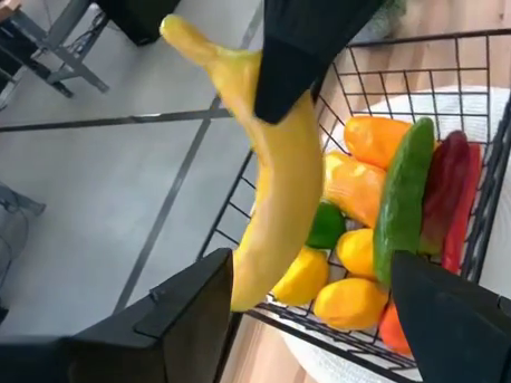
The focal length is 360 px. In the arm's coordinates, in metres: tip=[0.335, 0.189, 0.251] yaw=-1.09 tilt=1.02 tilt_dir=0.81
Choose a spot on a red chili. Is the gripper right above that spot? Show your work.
Red chili: at (455, 236)
Spot straight below the gripper: (445, 380)
Gap right in the picture ≈ 0.039 m
Gap up in the picture ≈ 0.118 m
Picture right, in the arm's axes = (cos(yaw), sin(yaw)) = (cos(-1.09), sin(-1.09)) = (0.462, -0.887)
Picture up, in the arm's axes = (-sin(yaw), cos(yaw)) = (0.887, 0.462)
Move = gap right × picture right + gap up × picture up = 0.039 × (0.462, -0.887) + 0.118 × (0.887, 0.462) = (0.123, 0.020) m
Goal = tip + move = (0.335, 0.189) + (0.123, 0.020) = (0.458, 0.209) m
Distance to move = √(0.123² + 0.020²) = 0.125 m
Lined up (within 0.02 m)? 0.125 ≥ 0.02, so no
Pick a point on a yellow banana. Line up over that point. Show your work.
Yellow banana: at (287, 143)
Spot straight below the gripper: (445, 380)
Gap right in the picture ≈ -0.026 m
Gap up in the picture ≈ 0.086 m
Picture right, in the arm's axes = (cos(yaw), sin(yaw)) = (cos(-1.09), sin(-1.09)) = (0.462, -0.887)
Picture up, in the arm's axes = (-sin(yaw), cos(yaw)) = (0.887, 0.462)
Move = gap right × picture right + gap up × picture up = -0.026 × (0.462, -0.887) + 0.086 × (0.887, 0.462) = (0.064, 0.063) m
Goal = tip + move = (0.335, 0.189) + (0.064, 0.063) = (0.399, 0.252) m
Distance to move = √(0.064² + 0.063²) = 0.090 m
Already lined up (within 0.02 m)? 0.090 ≥ 0.02, so no
